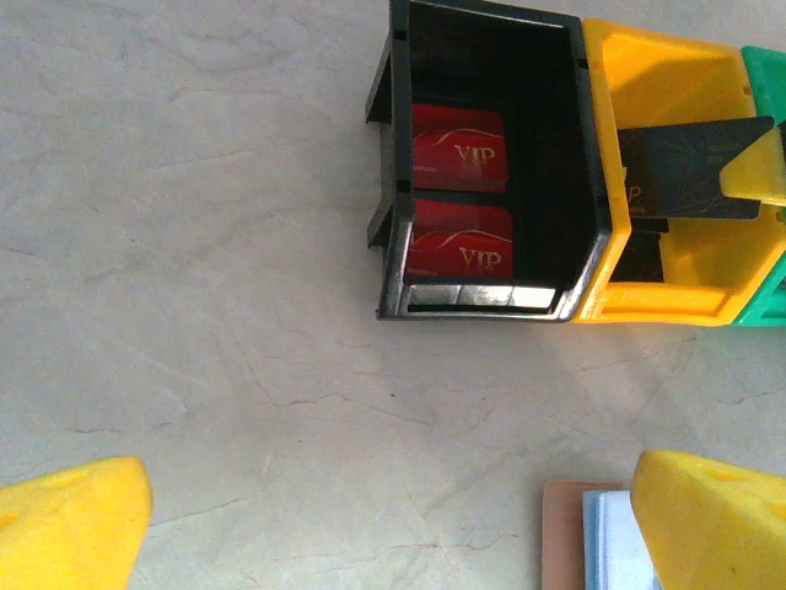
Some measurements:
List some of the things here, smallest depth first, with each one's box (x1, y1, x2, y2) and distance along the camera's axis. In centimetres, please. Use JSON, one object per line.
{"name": "light blue cloth", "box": [583, 490, 661, 590], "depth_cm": 26.3}
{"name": "black plastic bin", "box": [366, 0, 612, 321], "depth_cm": 31.3}
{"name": "red VIP card", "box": [405, 199, 513, 278], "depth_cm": 31.6}
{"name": "green plastic bin", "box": [733, 47, 786, 326], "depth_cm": 31.7}
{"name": "yellow plastic bin", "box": [575, 20, 786, 326], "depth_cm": 32.4}
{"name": "red VIP card", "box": [413, 103, 508, 193], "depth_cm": 33.0}

